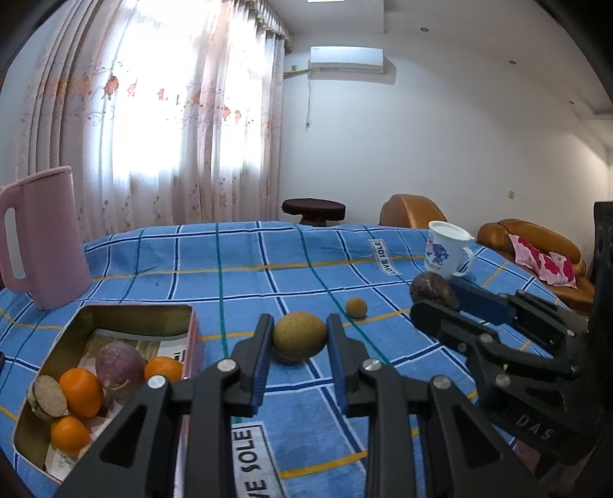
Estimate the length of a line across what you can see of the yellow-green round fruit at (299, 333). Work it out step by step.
Real size: about 2.4 cm
Edge pixels: (299, 311), (299, 361)
Apparent size = 361 - 311 = 50 px
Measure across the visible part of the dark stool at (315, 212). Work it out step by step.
Real size: about 58.4 cm
Edge pixels: (281, 209), (344, 215)
Apparent size = sqrt((344 - 281)^2 + (215 - 209)^2) = 63 px
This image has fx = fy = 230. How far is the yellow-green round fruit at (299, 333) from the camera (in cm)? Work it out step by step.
Depth = focal length * real size / apparent size = 230 * 2.4 / 50 = 11.0 cm
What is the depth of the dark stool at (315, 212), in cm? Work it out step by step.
Depth = focal length * real size / apparent size = 230 * 58.4 / 63 = 213.2 cm
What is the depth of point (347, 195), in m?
2.45
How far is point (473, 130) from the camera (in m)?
1.78
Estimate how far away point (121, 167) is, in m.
0.79
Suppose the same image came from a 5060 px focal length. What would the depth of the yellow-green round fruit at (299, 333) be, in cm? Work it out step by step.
Depth = focal length * real size / apparent size = 5060 * 2.4 / 50 = 242.9 cm
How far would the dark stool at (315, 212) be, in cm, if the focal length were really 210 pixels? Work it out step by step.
Depth = focal length * real size / apparent size = 210 * 58.4 / 63 = 194.7 cm
